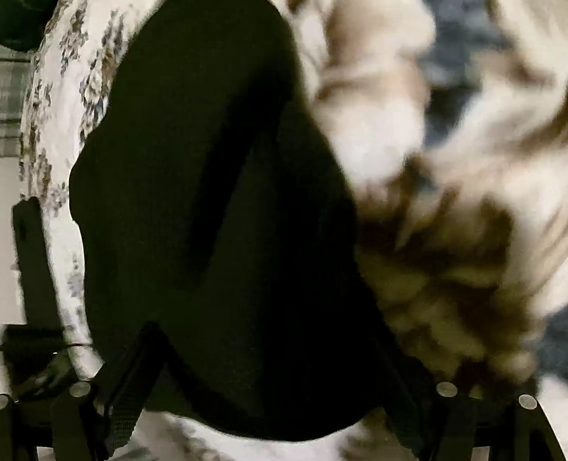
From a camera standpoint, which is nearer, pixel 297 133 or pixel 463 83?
pixel 463 83

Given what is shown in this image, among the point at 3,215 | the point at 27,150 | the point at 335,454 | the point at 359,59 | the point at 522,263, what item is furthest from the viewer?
the point at 3,215

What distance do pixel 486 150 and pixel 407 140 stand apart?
1.38 inches

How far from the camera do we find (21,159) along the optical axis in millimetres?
916

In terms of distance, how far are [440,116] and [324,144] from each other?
5.6 centimetres

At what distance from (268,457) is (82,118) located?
493 millimetres

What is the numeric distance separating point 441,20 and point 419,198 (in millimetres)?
82

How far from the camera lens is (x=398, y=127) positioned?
0.124 m

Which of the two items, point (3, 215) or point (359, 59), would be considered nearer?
point (359, 59)

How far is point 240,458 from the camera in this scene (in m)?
0.234

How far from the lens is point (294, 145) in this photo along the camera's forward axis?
13.9 centimetres

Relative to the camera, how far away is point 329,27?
13.3 centimetres

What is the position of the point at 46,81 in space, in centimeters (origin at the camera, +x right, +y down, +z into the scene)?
(-64.0, -42.6, 60.3)

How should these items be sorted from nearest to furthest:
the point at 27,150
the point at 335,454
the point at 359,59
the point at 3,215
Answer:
the point at 359,59 < the point at 335,454 < the point at 27,150 < the point at 3,215

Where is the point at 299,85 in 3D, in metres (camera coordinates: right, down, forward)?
(0.009, -0.074, 0.148)

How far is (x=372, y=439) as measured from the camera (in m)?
0.148

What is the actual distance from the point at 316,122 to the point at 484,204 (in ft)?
0.283

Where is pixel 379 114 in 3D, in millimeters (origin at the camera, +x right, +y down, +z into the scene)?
(43, -51, 128)

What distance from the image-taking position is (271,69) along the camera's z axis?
5.35 inches

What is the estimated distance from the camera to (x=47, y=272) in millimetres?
661

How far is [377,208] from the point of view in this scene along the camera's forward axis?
136 mm

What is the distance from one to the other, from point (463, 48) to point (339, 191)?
8.8 cm

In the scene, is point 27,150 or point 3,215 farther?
point 3,215
